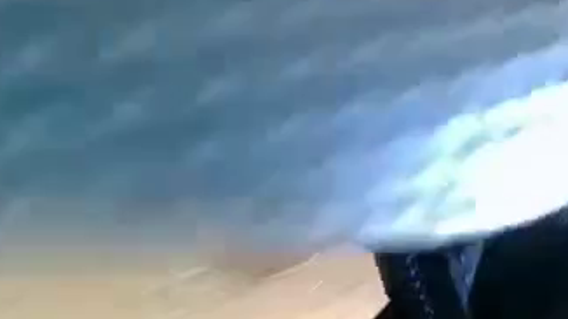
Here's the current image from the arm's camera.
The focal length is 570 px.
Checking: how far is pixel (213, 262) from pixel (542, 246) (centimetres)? 7.5 cm
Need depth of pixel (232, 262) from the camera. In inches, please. 4.3 in
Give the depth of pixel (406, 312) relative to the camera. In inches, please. 3.2 in
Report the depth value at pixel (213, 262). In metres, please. 0.108 m
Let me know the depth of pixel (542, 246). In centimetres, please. 12.3 cm
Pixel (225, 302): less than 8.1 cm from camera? no
